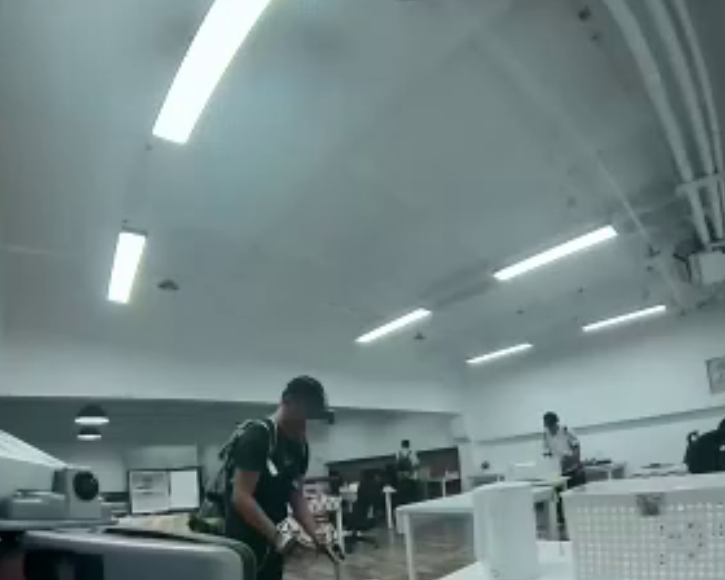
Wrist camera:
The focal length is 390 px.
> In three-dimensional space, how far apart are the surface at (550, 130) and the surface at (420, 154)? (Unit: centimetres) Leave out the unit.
115
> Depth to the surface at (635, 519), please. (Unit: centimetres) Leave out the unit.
49
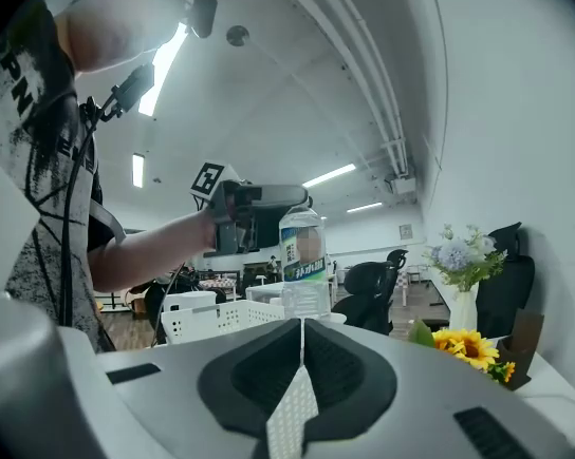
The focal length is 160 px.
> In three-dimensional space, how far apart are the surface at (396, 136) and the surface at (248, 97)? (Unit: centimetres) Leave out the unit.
243
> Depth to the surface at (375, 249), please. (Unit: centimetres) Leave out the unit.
523
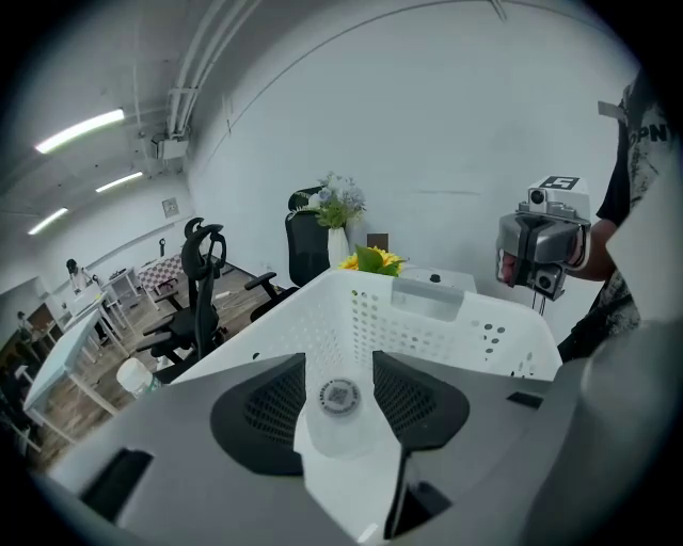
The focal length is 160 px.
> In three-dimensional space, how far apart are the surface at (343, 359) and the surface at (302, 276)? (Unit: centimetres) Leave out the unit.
97
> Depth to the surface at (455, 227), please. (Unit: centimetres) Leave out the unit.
67
